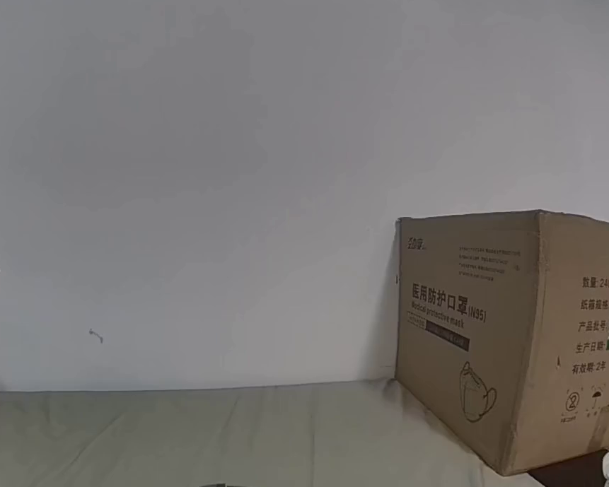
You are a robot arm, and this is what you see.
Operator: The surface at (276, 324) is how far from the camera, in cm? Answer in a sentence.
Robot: Looking through the camera, the surface at (276, 324) is about 115.7cm away.
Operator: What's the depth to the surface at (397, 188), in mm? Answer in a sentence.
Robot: The depth of the surface at (397, 188) is 1233mm.
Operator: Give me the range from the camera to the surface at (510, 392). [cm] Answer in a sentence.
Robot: Seen from the camera, the surface at (510, 392) lies at a depth of 67.3cm.
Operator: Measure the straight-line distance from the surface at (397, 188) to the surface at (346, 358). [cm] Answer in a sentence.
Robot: The segment joining the surface at (397, 188) and the surface at (346, 358) has a length of 54.0cm.
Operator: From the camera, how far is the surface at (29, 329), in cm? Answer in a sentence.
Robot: In this image, the depth of the surface at (29, 329) is roughly 99.1cm.
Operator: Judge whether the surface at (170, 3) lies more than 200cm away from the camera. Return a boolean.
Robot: False
